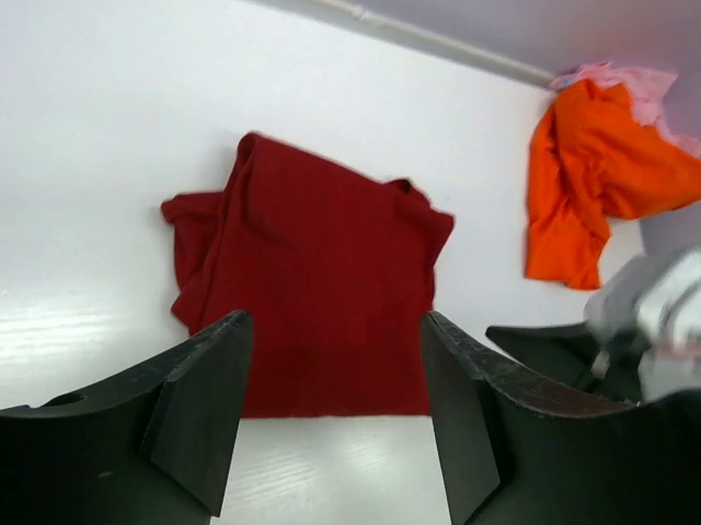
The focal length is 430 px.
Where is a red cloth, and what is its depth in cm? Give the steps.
Location: (308, 245)
Opposite edges: (280, 416), (315, 156)
Apparent size = sqrt((315 - 280)^2 + (416 - 156)^2) = 262 px
Physical size: about 22.0 cm
Distance = focal length * physical size / apparent size = 430 * 22.0 / 262 = 36.1 cm
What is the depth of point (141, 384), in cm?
8.2
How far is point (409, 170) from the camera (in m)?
0.471
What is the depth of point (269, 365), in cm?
33.5
